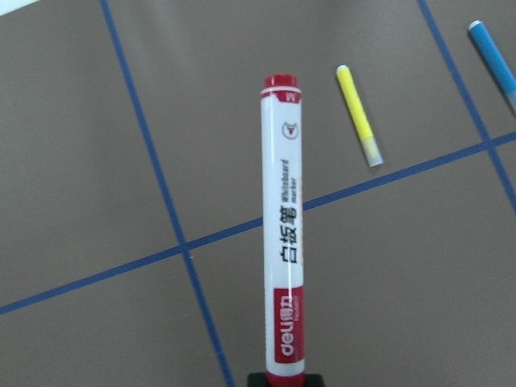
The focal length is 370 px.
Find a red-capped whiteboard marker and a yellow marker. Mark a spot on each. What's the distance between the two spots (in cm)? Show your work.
Red-capped whiteboard marker: pixel (282, 176), depth ≈ 14.3 cm
Yellow marker: pixel (363, 126), depth ≈ 47.0 cm
Difference in the image plane ≈ 14.6 cm
Depth difference = 47.0 - 14.3 = 32.7 cm
Total distance = √(difference in the image plane² + depth difference²) = √(14.6² + 32.7²) = 35.8 cm
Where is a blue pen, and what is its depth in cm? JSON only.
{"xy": [479, 32], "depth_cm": 46.4}
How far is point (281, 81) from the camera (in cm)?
14.4
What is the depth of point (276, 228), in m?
0.143
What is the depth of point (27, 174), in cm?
52.5
